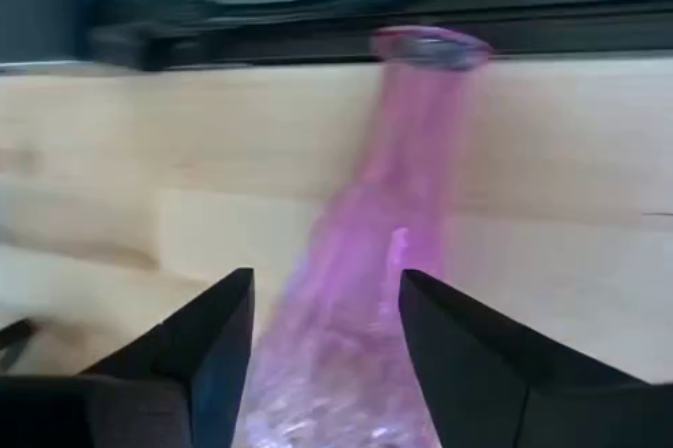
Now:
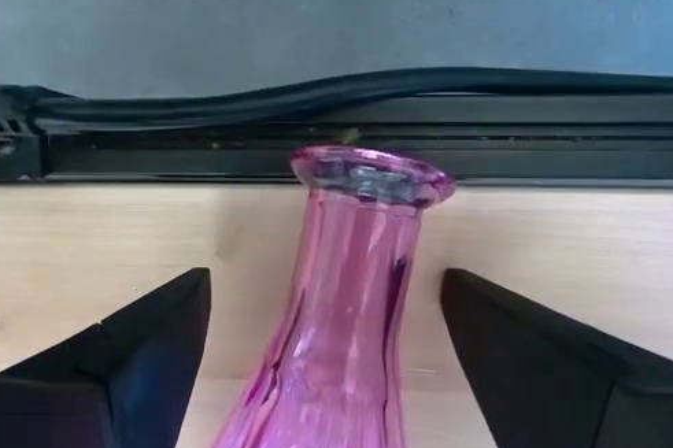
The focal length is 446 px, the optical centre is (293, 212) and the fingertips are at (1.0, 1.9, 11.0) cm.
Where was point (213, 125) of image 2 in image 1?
[320, 18]
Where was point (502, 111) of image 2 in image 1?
out of view
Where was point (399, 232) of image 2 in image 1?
[451, 91]
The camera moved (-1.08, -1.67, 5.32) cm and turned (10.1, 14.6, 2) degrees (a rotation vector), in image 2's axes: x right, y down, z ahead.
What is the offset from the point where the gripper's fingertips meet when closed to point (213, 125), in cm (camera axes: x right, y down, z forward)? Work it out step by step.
In image 1: (320, 18)
Lens distortion: small, but there's too little parallax to triangulate reliably
Estimated depth ≈ 10.3 cm
Right of the camera = (x - centre x) * depth / focal length = (213 - 293) * 10.3 / 446 = -1.8 cm
Down from the camera = (y - centre y) * depth / focal length = (125 - 212) * 10.3 / 446 = -2.0 cm
Offset = (right, down, depth) - fingertips = (-1.8, -2.0, 10.3) - (1.0, 1.9, 11.0) = (-2.8, -3.9, -0.7) cm
Between the fingers? no
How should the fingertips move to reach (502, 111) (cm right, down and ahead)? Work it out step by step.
In image 1: out of view, so can't triangulate
Estimated depth ≈ 9.8 cm
Right of the camera = (x - centre x) * depth / focal length = (502 - 293) * 9.8 / 446 = 4.6 cm
Down from the camera = (y - centre y) * depth / focal length = (111 - 212) * 9.8 / 446 = -2.2 cm
Offset = (right, down, depth) - fingertips = (4.6, -2.2, 9.8) - (1.0, 1.9, 11.0) = (3.6, -4.1, -1.2) cm
Between the fingers? no
